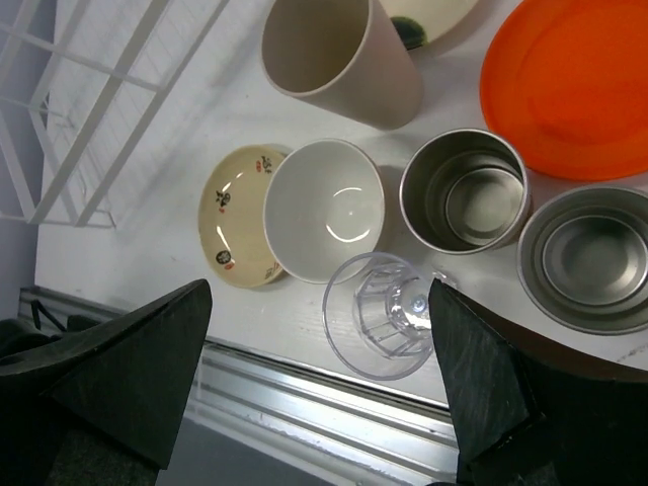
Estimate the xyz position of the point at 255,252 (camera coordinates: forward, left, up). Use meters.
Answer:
(0.429, 0.082, -0.013)

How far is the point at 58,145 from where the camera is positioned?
0.69m

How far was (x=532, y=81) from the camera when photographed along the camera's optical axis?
11.40 inches

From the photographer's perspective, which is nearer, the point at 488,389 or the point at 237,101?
the point at 488,389

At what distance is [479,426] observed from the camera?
97mm

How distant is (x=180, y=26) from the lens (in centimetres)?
52.1

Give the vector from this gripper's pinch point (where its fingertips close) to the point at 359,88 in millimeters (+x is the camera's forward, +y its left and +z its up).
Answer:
(102, -23, 115)

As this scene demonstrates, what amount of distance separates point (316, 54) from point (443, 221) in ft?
0.54

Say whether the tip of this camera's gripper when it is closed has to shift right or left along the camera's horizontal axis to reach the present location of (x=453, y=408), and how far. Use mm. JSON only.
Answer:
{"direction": "right", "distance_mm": 42}

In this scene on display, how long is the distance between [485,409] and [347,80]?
0.20 meters

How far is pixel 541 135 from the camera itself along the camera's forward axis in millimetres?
284

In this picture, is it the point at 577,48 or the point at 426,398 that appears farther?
the point at 426,398

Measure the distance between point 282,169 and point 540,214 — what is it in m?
0.20

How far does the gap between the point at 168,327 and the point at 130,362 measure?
0.02 meters

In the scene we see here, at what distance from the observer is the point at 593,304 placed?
0.27m

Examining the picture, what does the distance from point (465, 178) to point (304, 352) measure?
0.737ft

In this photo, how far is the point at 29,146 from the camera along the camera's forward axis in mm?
732

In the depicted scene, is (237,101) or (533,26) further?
(237,101)

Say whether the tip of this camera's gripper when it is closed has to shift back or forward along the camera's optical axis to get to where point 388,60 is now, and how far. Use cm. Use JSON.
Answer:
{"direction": "forward", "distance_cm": 10.4}

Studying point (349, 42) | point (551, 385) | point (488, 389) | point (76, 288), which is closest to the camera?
point (551, 385)

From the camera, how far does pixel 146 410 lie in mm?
99

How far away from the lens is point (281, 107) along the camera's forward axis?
424 millimetres

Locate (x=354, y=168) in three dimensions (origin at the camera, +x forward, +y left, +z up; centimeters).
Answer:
(36.2, -2.1, 6.5)

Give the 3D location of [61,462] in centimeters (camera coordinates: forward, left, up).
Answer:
(7.1, 4.9, -4.0)

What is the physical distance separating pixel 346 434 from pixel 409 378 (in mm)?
86

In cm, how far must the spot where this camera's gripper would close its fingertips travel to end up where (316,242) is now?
23.2

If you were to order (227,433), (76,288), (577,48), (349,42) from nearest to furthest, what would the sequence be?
(577,48) < (349,42) < (227,433) < (76,288)
